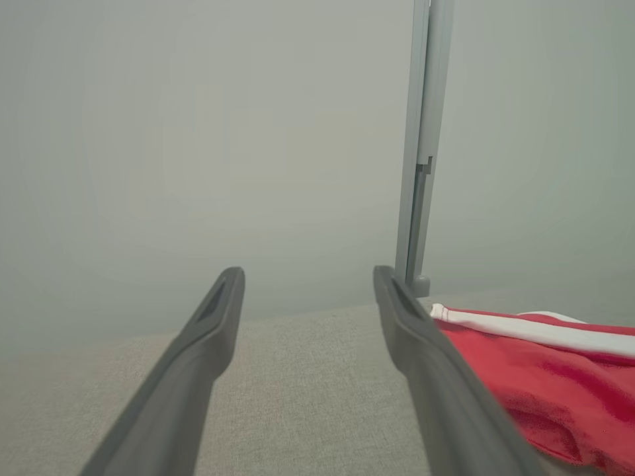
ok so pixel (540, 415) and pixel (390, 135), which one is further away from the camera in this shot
pixel (390, 135)
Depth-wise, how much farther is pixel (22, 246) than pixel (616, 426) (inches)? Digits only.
12.8
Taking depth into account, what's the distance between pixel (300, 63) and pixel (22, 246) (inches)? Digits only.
21.3
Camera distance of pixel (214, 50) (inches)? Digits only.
19.6
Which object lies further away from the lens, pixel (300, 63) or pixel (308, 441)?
pixel (300, 63)
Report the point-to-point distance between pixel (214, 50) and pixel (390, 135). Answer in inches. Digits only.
12.8
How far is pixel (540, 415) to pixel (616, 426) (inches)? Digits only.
1.7
